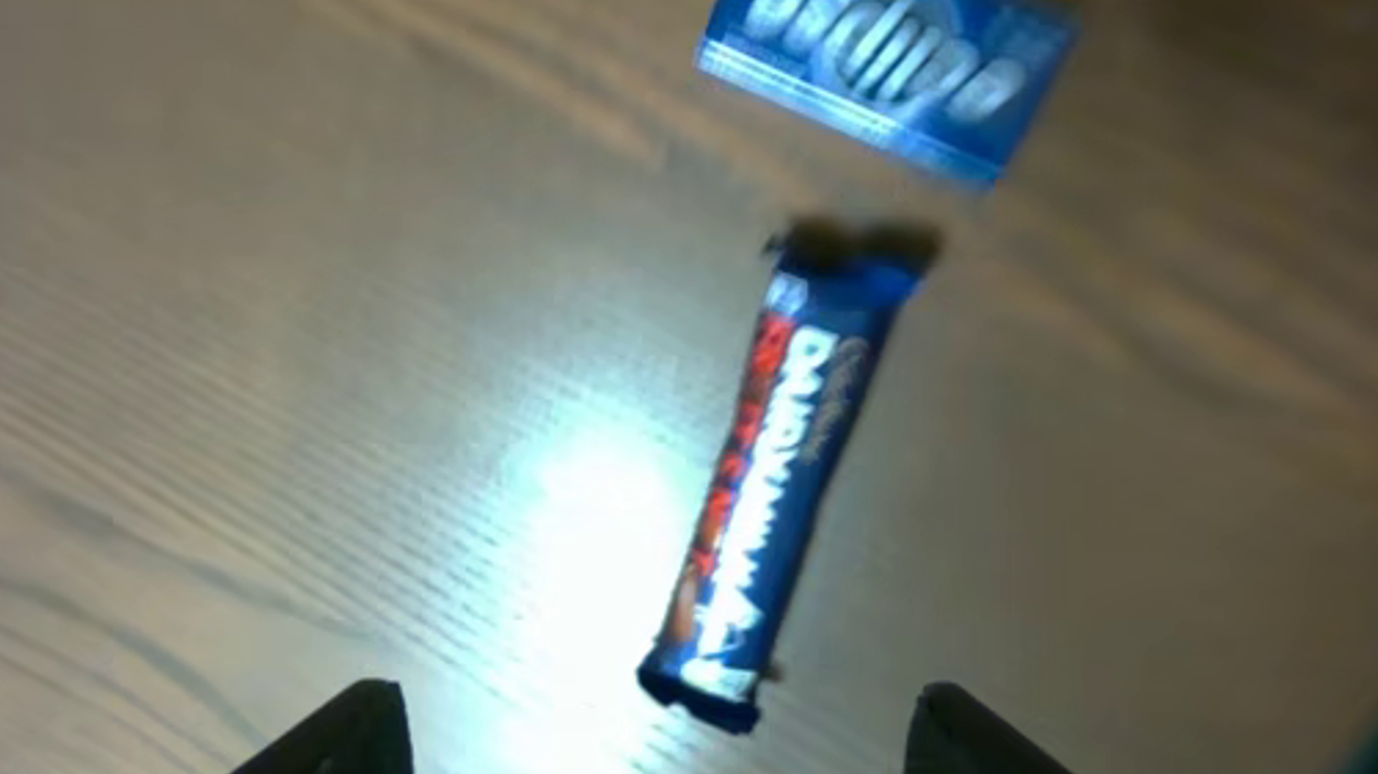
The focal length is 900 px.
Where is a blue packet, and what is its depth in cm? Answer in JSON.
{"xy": [847, 276], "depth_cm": 22.4}
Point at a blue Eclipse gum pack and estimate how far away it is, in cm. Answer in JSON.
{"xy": [858, 34], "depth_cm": 20.0}
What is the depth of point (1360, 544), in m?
0.219
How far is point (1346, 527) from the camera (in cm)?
21.9
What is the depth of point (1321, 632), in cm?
22.6
